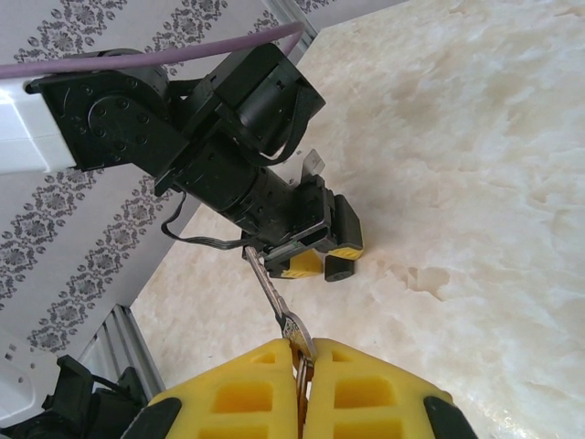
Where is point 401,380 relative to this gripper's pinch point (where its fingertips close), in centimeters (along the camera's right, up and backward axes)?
(2.0, 0.5, 2.4)

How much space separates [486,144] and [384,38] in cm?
32.8

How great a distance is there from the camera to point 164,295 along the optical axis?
0.623 meters

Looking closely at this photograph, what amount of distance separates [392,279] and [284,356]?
274 mm

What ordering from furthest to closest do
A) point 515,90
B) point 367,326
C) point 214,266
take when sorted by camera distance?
point 214,266 > point 515,90 > point 367,326

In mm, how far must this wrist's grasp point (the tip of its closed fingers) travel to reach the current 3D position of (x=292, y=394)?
28

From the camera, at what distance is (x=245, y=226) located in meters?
0.299

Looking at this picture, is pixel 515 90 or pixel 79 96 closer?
pixel 79 96

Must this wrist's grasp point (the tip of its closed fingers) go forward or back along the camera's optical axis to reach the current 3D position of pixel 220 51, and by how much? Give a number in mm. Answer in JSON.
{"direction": "forward", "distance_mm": 123}

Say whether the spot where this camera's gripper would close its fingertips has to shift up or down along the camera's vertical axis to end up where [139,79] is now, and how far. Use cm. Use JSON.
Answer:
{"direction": "up", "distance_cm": 12.1}

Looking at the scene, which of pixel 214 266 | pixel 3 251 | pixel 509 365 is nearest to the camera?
pixel 509 365

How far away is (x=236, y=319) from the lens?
0.457 meters

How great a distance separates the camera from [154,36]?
0.676m

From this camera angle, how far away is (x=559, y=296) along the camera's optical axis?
24.1cm

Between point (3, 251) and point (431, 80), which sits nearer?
point (431, 80)

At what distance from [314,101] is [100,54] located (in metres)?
0.141

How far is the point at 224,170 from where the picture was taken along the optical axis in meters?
0.264

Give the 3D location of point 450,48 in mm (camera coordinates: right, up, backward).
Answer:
(202, 224, -456)

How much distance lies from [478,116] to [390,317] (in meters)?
0.226

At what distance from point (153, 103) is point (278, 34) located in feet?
0.301

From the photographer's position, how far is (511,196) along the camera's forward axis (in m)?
0.301

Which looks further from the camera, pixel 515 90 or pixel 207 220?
pixel 207 220

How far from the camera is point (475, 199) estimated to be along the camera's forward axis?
12.65 inches

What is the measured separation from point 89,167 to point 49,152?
2.3 cm

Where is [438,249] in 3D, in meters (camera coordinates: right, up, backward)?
(0.130, -0.023, -0.321)

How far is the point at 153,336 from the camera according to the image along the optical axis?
0.573 meters

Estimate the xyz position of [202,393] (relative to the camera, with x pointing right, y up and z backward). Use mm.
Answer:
(-16, -31, -65)
